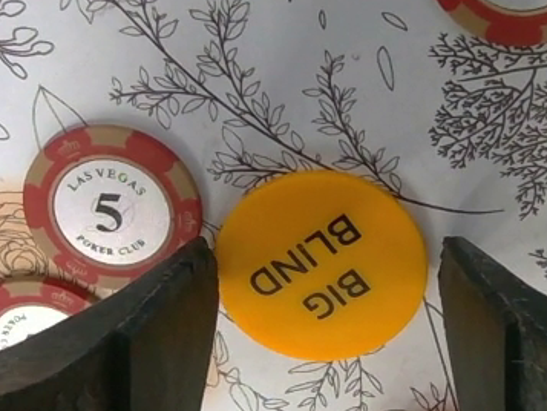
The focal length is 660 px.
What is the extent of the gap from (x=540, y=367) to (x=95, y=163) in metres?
0.103

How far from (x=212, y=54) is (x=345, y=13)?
0.028m

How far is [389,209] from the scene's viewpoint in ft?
0.472

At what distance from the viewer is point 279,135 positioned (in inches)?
5.59

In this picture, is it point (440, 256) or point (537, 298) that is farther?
point (440, 256)

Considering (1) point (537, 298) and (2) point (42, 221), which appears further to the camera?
(2) point (42, 221)

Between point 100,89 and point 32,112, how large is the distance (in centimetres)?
1.6

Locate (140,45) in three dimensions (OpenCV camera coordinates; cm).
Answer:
(-2.7, -3.3, 13.7)

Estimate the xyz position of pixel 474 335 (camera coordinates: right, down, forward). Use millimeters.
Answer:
(34, 22, 111)

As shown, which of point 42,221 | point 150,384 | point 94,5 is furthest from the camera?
point 42,221

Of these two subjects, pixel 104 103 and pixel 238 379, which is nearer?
pixel 104 103

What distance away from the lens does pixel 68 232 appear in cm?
15.6

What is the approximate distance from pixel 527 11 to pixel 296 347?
0.092 meters

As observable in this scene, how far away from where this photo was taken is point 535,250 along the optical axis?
14.7 cm

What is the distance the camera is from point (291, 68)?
135 millimetres

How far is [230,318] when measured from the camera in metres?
0.164

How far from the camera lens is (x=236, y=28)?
0.133m

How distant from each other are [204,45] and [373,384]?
0.093 metres

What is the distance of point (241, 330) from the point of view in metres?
0.165

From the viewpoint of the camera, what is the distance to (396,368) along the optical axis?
0.542ft

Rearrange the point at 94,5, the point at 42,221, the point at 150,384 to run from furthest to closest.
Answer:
the point at 42,221 → the point at 94,5 → the point at 150,384

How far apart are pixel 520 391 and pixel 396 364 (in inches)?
3.23

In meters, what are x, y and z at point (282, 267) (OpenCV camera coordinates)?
(0.002, 0.014, 0.152)
